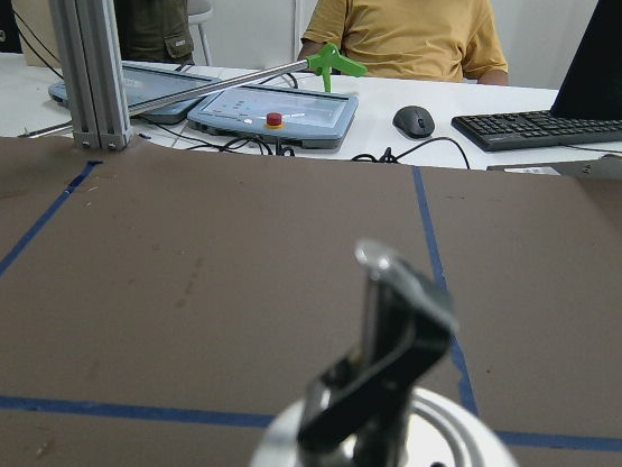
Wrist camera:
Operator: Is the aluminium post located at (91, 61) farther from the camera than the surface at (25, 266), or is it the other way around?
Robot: the aluminium post located at (91, 61)
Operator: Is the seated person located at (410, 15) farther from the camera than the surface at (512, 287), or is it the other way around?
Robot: the seated person located at (410, 15)
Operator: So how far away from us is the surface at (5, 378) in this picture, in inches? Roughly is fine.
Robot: 14 in
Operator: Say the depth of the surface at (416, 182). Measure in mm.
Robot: 640 mm
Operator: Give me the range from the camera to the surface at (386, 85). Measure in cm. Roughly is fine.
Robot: 125 cm
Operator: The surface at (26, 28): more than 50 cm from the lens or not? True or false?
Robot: true
